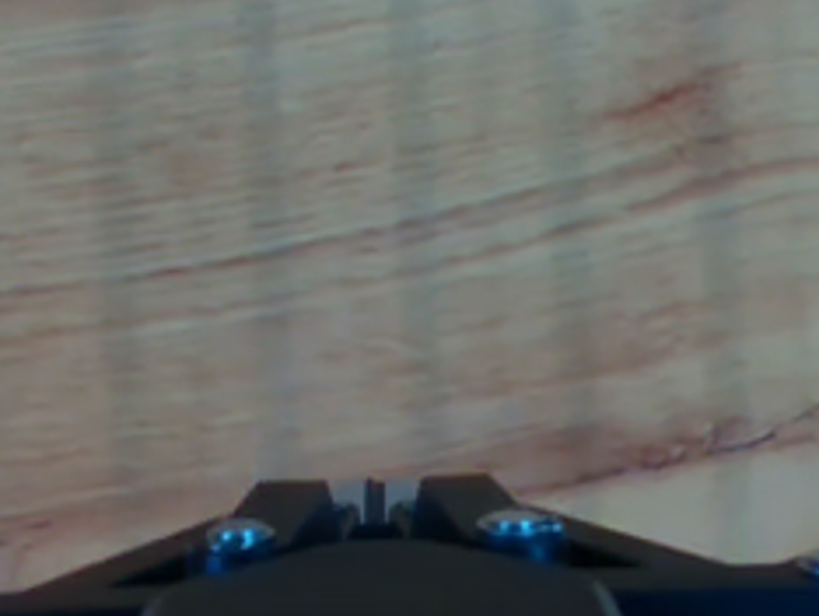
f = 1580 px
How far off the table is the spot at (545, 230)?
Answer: 0.0 cm
